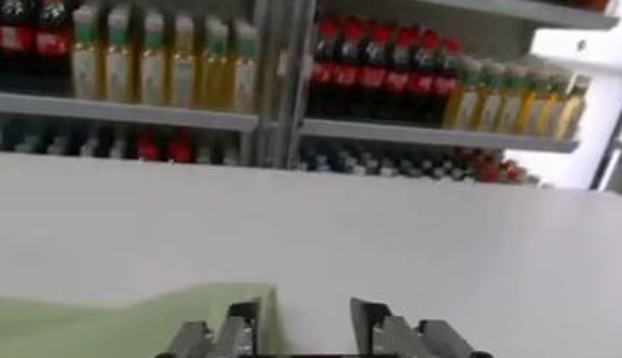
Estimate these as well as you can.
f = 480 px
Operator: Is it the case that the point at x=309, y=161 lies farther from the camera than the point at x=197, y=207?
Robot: Yes.
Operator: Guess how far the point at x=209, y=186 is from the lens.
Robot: 23.6 in from the camera.
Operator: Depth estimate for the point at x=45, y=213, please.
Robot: Looks like 18.6 in.
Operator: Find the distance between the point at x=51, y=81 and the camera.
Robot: The depth is 40.8 in.
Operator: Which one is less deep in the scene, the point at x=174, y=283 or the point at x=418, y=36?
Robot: That would be the point at x=174, y=283.
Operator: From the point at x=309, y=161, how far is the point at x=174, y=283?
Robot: About 39.7 in.
